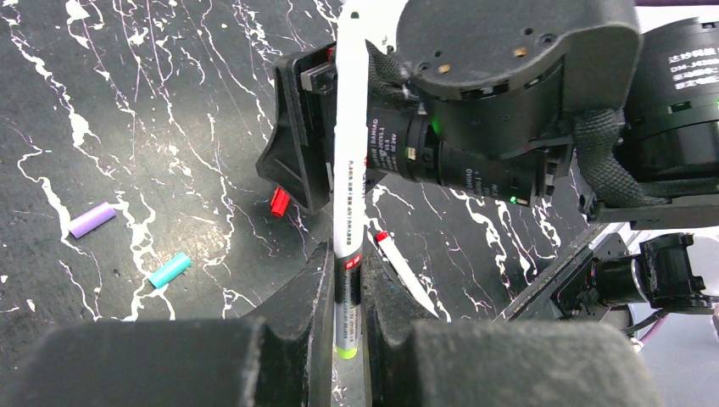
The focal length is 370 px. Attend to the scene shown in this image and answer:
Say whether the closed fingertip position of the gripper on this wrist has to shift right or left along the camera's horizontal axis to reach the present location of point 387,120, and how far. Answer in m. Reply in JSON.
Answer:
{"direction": "right", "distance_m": 0.021}

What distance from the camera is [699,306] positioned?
1.300 ft

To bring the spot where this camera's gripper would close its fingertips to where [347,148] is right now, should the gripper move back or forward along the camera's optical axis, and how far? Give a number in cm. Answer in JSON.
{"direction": "back", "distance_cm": 4.0}

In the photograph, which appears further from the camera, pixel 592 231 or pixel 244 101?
pixel 592 231

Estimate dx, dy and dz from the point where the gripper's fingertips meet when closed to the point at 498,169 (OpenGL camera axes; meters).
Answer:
(0.072, 0.037, -0.025)

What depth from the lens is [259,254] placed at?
0.318 meters

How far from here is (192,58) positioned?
340mm

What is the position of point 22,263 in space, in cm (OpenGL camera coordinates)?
(-22.5, -3.8, -24.6)

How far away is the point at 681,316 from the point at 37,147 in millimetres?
856

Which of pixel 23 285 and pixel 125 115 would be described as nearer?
pixel 23 285

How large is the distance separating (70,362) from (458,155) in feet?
0.573

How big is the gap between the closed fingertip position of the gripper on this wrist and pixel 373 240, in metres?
0.225

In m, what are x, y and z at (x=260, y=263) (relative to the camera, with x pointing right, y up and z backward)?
(-0.080, -0.049, -0.317)

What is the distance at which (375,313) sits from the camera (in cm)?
7.9

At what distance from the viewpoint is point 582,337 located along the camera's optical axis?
0.107 ft

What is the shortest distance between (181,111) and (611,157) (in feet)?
1.043

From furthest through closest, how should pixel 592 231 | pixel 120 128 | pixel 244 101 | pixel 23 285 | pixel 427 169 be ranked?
pixel 592 231 > pixel 244 101 > pixel 120 128 > pixel 23 285 > pixel 427 169

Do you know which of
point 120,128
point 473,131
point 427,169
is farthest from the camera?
point 120,128

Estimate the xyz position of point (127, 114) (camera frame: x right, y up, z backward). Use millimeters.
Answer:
(-187, 77, -302)

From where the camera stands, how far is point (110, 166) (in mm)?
285

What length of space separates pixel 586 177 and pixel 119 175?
0.313m

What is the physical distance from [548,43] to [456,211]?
337 mm

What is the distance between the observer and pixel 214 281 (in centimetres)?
29.6

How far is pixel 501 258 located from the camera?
17.55 inches

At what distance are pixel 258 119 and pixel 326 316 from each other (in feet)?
0.988

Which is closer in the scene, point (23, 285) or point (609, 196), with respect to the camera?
point (609, 196)

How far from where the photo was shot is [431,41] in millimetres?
124
